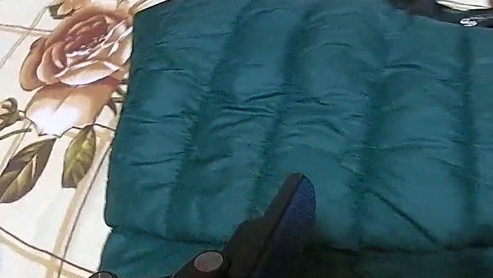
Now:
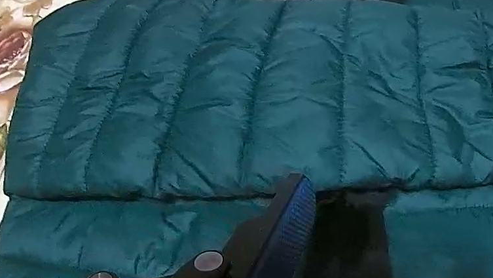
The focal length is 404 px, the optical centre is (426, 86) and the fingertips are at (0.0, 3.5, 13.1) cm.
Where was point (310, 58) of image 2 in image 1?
out of view
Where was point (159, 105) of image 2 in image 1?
[344, 140]
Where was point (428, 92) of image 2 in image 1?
out of view
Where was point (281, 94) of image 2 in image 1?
[483, 135]
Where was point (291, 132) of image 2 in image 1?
out of view
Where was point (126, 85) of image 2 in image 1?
[292, 110]
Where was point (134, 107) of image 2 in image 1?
[308, 139]
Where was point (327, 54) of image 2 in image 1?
out of view
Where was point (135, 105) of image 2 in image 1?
[308, 136]
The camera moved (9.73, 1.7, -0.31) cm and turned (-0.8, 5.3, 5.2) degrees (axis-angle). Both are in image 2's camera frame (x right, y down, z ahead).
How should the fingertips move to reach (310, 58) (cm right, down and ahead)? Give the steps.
In image 1: out of view, so can't triangulate
Depth ≈ 23.2 cm
Right of the camera ≈ -6.9 cm
Down from the camera ≈ -1.7 cm
From the fingertips = (right, down, depth) - fingertips = (-6.9, -1.7, 23.2) - (0.0, 3.5, 13.1) = (-6.9, -5.2, 10.1) cm
Between the fingers? no
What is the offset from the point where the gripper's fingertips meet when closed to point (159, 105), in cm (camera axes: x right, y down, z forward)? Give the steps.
In image 1: (344, 140)
Lens distortion: too large to triangulate
Depth ≈ 19.5 cm
Right of the camera ≈ -15.3 cm
Down from the camera ≈ 1.1 cm
From the fingertips = (right, down, depth) - fingertips = (-15.3, 1.1, 19.5) - (0.0, 3.5, 13.1) = (-15.3, -2.4, 6.4) cm
Between the fingers? no
